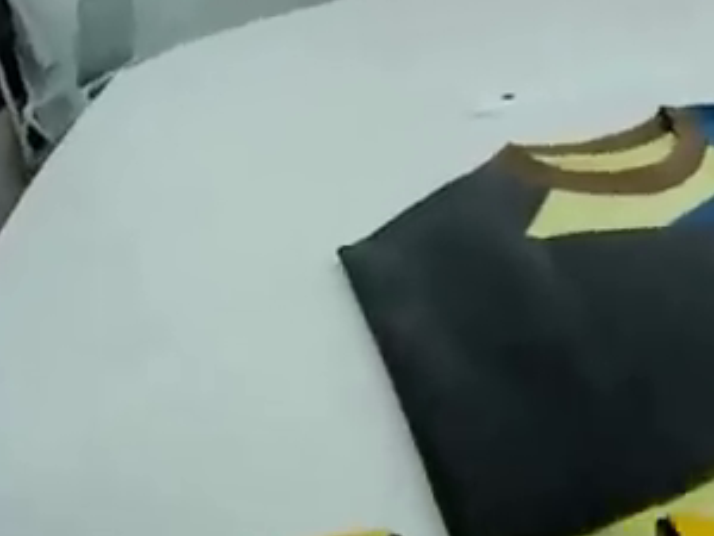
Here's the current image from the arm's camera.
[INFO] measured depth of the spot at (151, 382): 22 centimeters
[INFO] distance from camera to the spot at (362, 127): 36 centimeters
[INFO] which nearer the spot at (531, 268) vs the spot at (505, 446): The spot at (505, 446)
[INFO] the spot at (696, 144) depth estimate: 25 centimeters
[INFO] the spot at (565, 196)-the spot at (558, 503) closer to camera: The spot at (558, 503)
